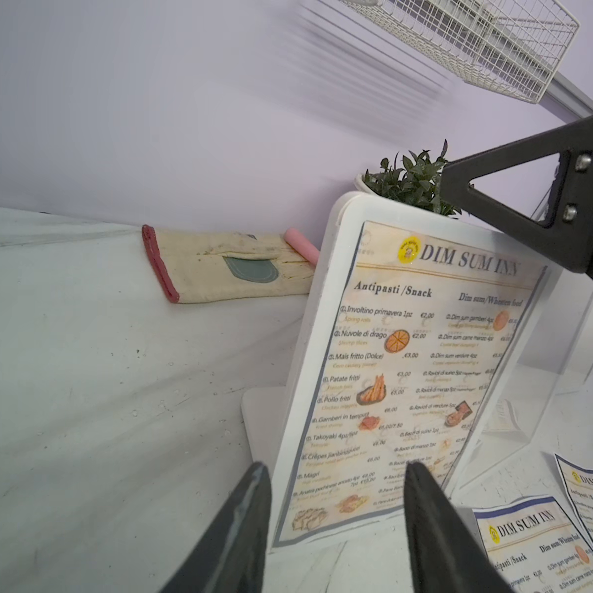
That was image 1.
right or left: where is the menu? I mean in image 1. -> right
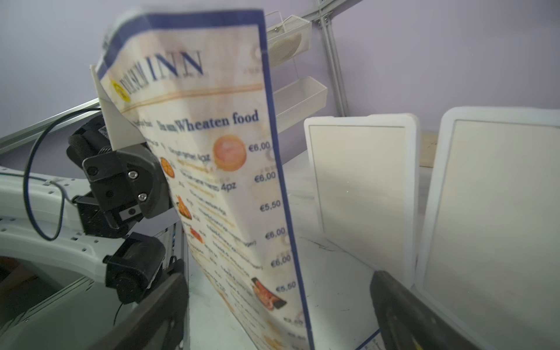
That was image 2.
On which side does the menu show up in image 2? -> left
